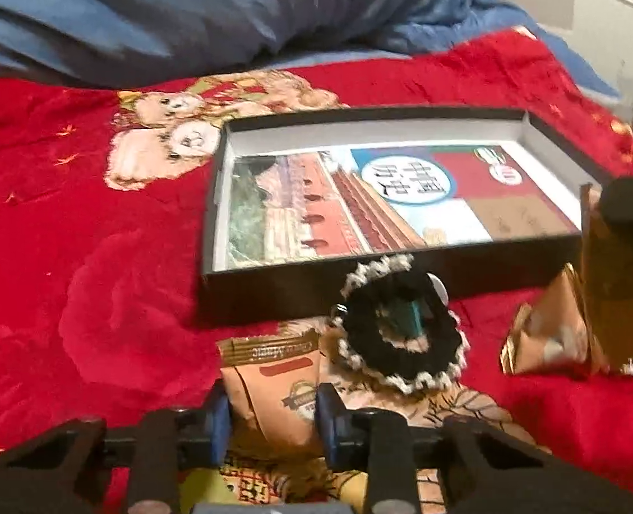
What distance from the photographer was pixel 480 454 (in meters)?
0.074

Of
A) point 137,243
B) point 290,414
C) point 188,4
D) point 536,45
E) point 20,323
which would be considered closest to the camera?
point 290,414

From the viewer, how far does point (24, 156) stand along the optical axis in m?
0.410

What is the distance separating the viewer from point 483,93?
1.794 feet

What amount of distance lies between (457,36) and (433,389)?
0.790m

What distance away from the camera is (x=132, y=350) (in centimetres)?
20.1

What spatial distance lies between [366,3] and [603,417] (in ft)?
2.615

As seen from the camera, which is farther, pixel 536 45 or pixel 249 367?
pixel 536 45

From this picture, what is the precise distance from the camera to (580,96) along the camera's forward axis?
54.3 cm

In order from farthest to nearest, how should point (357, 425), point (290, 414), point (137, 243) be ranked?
point (137, 243)
point (290, 414)
point (357, 425)

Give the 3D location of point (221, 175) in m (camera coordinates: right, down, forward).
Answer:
(-0.073, -0.064, 0.317)

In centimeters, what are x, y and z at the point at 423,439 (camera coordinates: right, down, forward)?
(2.6, 4.3, 9.0)

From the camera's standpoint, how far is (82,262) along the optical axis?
0.855 ft

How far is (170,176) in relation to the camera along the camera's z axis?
0.369 meters

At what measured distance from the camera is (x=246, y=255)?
268 mm

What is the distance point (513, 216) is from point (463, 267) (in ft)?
0.360

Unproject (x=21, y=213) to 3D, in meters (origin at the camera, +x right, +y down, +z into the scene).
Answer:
(-0.274, -0.047, 0.319)

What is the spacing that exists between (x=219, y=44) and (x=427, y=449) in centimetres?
70.3

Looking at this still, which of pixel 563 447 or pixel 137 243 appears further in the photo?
pixel 137 243

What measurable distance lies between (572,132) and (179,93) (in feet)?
1.796

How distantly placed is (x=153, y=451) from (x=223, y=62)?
0.723 metres

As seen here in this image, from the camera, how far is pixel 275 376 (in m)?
0.138

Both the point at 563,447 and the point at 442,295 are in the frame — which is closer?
the point at 563,447
